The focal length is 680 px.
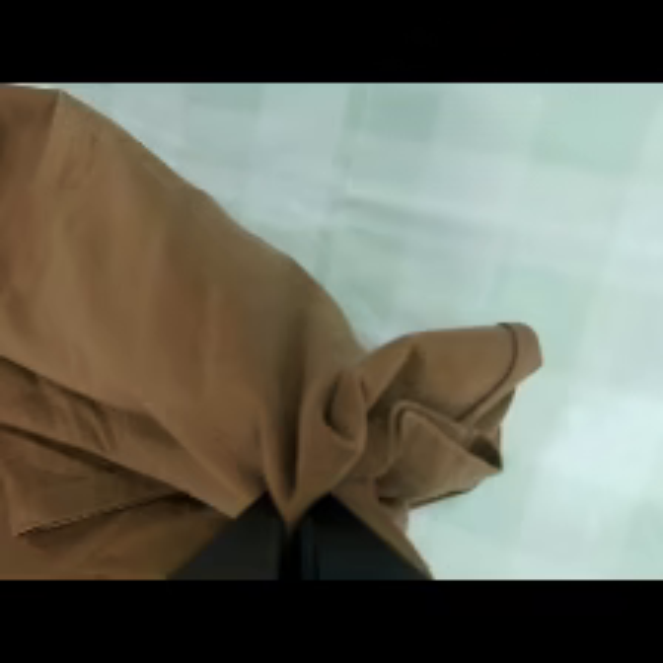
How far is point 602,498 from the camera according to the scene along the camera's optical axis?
0.287m

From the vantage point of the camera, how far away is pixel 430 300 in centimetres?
29.5

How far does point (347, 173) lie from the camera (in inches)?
11.69

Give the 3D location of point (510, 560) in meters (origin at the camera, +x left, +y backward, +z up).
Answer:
(-0.101, -0.307, -0.087)

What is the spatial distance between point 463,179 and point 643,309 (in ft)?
0.287

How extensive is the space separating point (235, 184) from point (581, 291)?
15.9 centimetres

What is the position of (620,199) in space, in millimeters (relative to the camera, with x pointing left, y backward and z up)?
(-127, -261, 65)

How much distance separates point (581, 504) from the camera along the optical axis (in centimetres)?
29.0

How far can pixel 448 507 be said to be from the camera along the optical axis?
1.028 feet

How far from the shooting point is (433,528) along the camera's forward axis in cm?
31.8

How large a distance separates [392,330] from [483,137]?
8.8 centimetres

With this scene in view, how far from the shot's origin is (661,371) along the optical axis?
0.879 ft

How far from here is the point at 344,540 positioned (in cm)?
14.9

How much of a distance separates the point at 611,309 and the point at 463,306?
0.057m

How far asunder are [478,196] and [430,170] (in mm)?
23

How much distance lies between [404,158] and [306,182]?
0.045 metres

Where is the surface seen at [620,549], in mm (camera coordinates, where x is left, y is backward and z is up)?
(-141, -289, -77)

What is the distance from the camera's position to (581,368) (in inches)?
10.97
